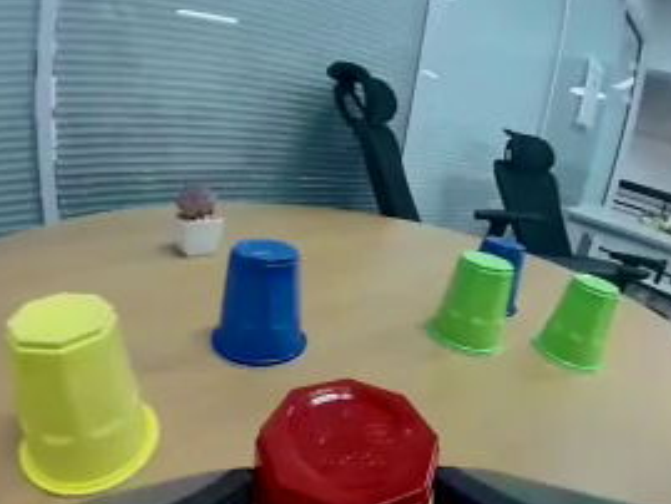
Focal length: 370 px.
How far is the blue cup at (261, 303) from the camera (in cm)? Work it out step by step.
True size ≈ 5.5 cm
Endpoints: (223, 303), (300, 303)
Apparent size = 300 − 223 = 77 px
Depth = focal length × true size / apparent size = 370 × 5.5 / 77 = 26.4 cm
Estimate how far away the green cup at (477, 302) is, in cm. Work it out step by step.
True size ≈ 6.0 cm
Endpoints: (445, 294), (510, 311)
Apparent size = √((510 − 445)² + (311 − 294)²) = 67 px
Depth = focal length × true size / apparent size = 370 × 6.0 / 67 = 33.1 cm
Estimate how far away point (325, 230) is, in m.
0.63
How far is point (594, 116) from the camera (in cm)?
229.2
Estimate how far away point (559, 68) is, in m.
1.76
